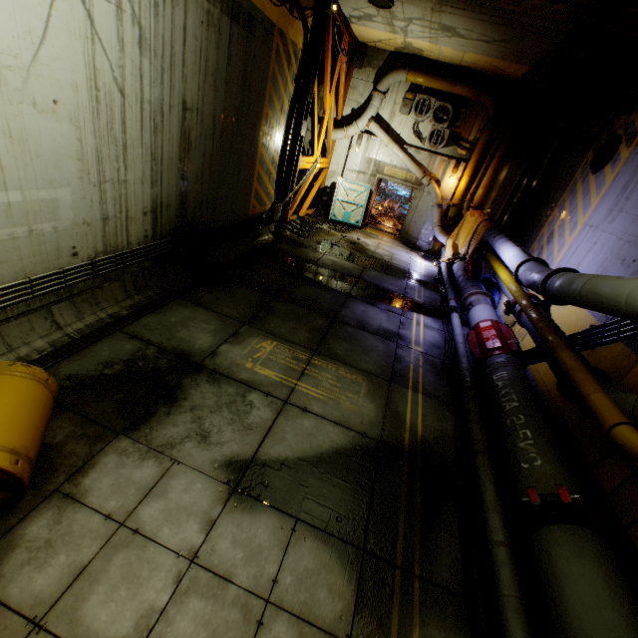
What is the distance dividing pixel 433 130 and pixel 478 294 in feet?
27.7

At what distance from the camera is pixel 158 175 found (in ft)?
18.6

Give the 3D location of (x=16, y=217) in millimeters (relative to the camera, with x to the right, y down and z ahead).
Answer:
(-3647, -1220, 3846)

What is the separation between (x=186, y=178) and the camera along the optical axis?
21.1 ft

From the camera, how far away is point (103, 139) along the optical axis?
450cm

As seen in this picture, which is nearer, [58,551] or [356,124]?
[58,551]

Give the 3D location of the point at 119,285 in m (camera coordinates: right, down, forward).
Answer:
(-3.59, -0.60, 5.73)

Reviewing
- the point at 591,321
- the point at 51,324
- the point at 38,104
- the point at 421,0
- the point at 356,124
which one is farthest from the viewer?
the point at 356,124

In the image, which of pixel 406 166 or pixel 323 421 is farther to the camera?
pixel 406 166

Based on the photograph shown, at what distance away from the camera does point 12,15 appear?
318 centimetres

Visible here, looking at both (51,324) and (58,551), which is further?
(51,324)

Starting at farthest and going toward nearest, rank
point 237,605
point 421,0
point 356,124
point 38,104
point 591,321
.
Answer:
point 356,124 > point 421,0 > point 591,321 > point 38,104 > point 237,605

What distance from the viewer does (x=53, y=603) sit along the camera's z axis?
2.43m

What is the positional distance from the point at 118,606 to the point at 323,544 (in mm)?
1788

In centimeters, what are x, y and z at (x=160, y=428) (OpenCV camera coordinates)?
(-194, 134, 391)

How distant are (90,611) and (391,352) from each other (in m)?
5.65

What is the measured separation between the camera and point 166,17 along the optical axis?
475cm

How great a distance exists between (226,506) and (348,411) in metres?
2.23

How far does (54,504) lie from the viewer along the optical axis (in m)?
2.96

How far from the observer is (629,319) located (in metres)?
3.65

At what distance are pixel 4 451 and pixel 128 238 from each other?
3924 millimetres

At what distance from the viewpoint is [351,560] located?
10.5 ft

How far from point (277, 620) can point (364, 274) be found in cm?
898
